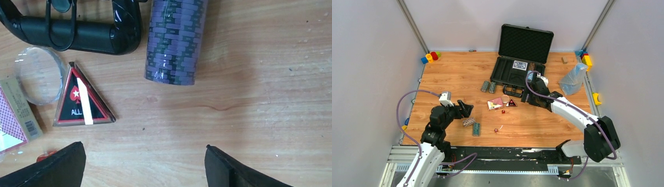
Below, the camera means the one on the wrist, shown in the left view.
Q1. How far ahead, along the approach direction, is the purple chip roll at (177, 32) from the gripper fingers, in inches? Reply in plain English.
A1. 2.6 inches more.

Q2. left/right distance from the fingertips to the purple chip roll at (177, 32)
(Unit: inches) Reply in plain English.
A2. For the purple chip roll at (177, 32): 0.8 inches to the right.

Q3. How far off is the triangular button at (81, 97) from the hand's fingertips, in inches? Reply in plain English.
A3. About 4.3 inches.

